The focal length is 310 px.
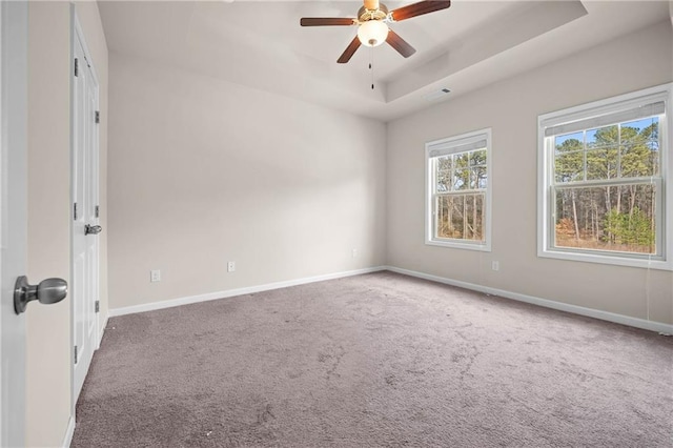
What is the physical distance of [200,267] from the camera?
3648 mm

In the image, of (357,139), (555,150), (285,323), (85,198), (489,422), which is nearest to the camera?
(489,422)

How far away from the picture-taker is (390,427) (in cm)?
154

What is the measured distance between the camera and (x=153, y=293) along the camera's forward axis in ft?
11.0

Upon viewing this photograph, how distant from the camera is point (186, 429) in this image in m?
1.53

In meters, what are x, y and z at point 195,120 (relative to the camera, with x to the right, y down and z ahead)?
(-1.63, -1.19, 3.59)

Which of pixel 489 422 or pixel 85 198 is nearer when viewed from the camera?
pixel 489 422

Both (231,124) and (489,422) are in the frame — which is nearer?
(489,422)

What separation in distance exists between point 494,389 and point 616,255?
89.7 inches

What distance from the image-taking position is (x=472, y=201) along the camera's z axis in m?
4.38

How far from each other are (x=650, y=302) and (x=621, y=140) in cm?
154

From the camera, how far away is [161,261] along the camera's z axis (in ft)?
11.2

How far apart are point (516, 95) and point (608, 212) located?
165 centimetres

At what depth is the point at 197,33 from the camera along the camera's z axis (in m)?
3.07

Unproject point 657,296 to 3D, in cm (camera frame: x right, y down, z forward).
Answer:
(284, 64, 276)

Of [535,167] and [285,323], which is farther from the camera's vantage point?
[535,167]

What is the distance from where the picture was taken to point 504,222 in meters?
3.89

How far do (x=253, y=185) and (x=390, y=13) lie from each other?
2466mm

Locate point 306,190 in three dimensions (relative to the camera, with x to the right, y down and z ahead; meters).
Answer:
(-0.44, -0.49, 4.58)

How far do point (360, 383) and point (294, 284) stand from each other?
2.61 metres

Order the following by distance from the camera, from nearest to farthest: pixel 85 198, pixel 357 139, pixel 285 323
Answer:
1. pixel 85 198
2. pixel 285 323
3. pixel 357 139

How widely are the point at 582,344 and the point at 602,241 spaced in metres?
1.30

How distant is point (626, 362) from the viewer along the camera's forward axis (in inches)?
87.0
